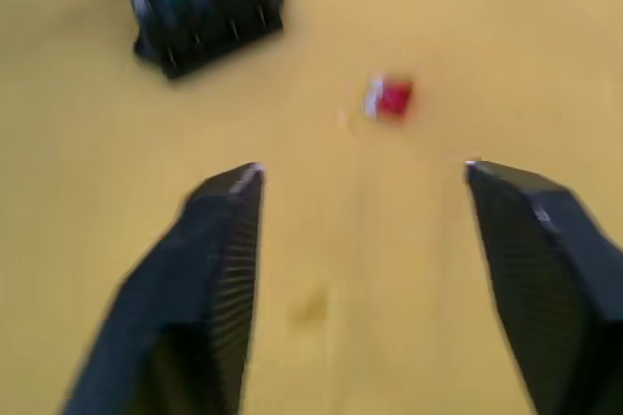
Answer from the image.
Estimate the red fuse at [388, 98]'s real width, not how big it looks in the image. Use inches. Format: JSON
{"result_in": 0.8}
